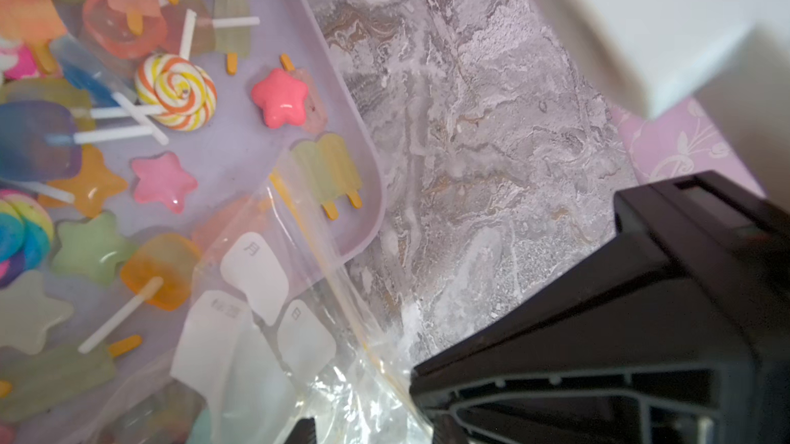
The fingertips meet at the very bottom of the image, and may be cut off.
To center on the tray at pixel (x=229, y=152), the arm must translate left.
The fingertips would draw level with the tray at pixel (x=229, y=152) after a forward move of 3.1 inches.
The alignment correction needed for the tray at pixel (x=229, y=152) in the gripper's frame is 2.4 inches to the left and 2.1 inches up.
